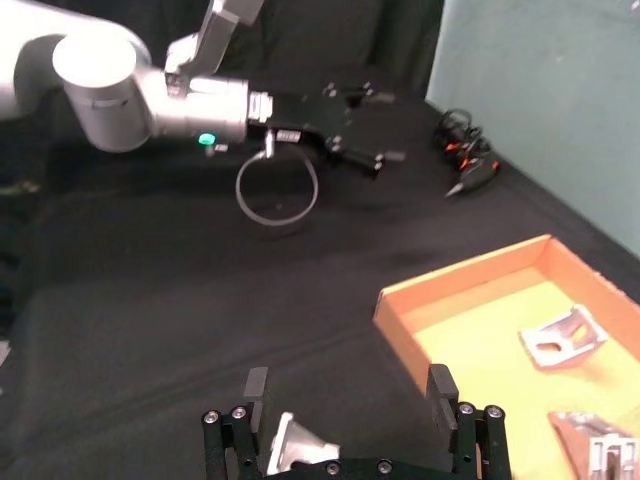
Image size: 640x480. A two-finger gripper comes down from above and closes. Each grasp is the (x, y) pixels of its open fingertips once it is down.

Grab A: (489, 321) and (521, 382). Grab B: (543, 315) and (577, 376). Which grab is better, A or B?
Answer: B

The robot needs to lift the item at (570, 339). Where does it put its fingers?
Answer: [[544, 315], [580, 375]]

